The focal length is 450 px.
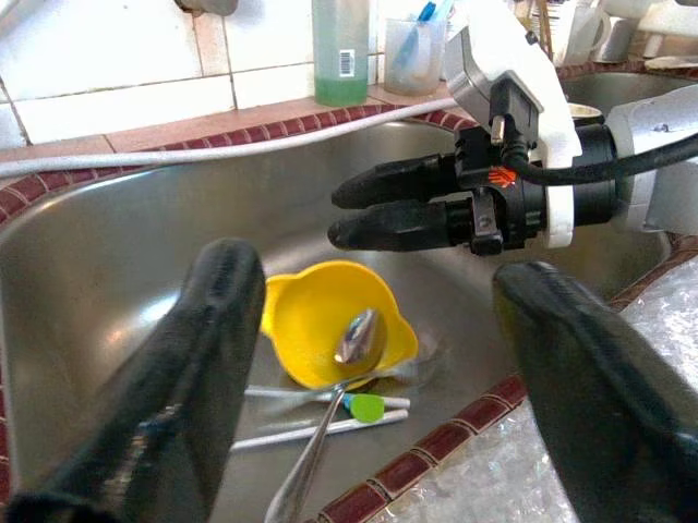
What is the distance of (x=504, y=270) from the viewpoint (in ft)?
0.330

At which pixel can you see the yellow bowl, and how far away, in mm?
(317, 316), 369 mm

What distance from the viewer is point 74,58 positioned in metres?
0.369

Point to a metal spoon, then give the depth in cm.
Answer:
(357, 337), 34.6 cm

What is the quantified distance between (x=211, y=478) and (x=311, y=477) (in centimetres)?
26.5

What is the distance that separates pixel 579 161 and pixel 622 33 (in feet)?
2.138

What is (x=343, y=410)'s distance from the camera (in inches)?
13.71

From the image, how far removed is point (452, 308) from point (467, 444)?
0.318 m

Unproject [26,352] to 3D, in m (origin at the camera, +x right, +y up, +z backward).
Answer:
(-0.170, -0.047, -0.230)

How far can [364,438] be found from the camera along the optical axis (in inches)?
13.11

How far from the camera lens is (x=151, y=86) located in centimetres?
41.2

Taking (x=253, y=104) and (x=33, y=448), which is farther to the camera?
(x=253, y=104)

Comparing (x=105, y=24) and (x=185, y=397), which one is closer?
(x=185, y=397)

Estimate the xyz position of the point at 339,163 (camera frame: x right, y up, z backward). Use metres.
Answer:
(-0.011, 0.105, -0.460)

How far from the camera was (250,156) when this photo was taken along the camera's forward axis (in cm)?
40.3

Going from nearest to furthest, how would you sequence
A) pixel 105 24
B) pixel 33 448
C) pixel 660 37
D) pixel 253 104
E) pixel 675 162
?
pixel 675 162 < pixel 33 448 < pixel 105 24 < pixel 253 104 < pixel 660 37

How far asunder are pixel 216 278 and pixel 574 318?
2.58 inches

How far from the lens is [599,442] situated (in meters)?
0.068

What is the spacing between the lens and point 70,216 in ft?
1.074
